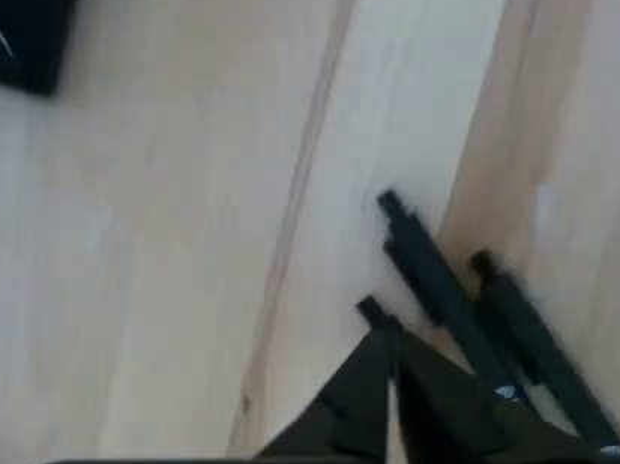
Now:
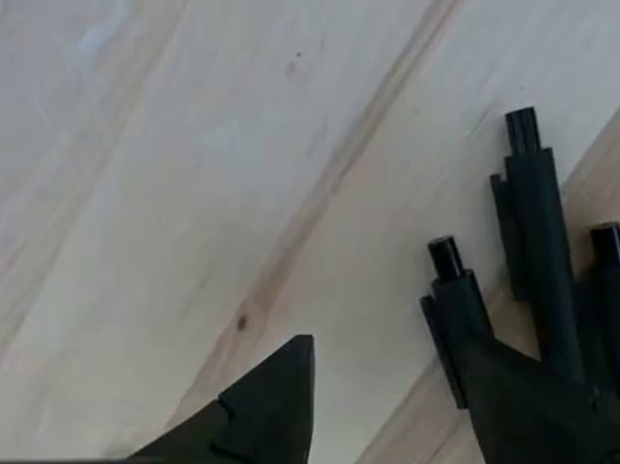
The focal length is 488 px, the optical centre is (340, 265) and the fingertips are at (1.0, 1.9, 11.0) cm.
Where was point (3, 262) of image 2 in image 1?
[73, 389]
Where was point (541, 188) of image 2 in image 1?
[419, 245]
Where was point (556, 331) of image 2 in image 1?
[469, 342]
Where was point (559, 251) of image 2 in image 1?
[450, 285]
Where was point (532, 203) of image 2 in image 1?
[415, 251]
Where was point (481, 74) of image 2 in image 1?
[353, 174]
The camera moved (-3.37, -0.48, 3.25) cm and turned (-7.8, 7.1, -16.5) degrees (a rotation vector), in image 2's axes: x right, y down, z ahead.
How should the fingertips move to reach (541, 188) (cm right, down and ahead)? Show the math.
Same point in image 1: (419, 245)
Lens distortion: small
With the camera's turn undone = (419, 245) rotated by (7.8, -7.1, 16.5) degrees = (371, 194)
Shift in x = 371 - 541 = -170 px
Pixels from centre = 371 - 340 = 31 px
Depth = (focal length * move right - pixels from centre * move ahead) / shift = (488 * (-3.37) - 31 * 3.25) / (-170) = (-1644.56 - 100.75) / (-170) = -1745.31 / (-170) = 10.3 cm
Right of the camera = (x - centre x) * depth / focal length = (541 - 340) * 10.3 / 488 = 4.2 cm
Down from the camera = (y - centre y) * depth / focal length = (188 - 265) * 10.3 / 488 = -1.6 cm
From the fingertips = (right, down, depth) - fingertips = (4.2, -1.6, 10.3) - (1.0, 1.9, 11.0) = (3.2, -3.5, -0.7) cm
Would closing now pinch that exact spot? no
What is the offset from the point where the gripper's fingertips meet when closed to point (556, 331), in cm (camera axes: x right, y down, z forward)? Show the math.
Same point in image 1: (469, 342)
Lens distortion: small
With the camera's turn undone = (469, 342) rotated by (7.8, -7.1, 16.5) degrees = (389, 298)
Shift in x = 389 - 556 = -167 px
Pixels from centre = 389 - 340 = 49 px
Depth = (focal length * move right - pixels from centre * move ahead) / shift = (488 * (-3.37) - 49 * 3.25) / (-167) = (-1644.56 - 159.25) / (-167) = -1803.81 / (-167) = 10.8 cm
Right of the camera = (x - centre x) * depth / focal length = (556 - 340) * 10.8 / 488 = 4.8 cm
Down from the camera = (y - centre y) * depth / focal length = (331 - 265) * 10.8 / 488 = 1.5 cm
From the fingertips = (right, down, depth) - fingertips = (4.8, 1.5, 10.8) - (1.0, 1.9, 11.0) = (3.8, -0.4, -0.2) cm
Would closing now pinch that exact spot? maybe
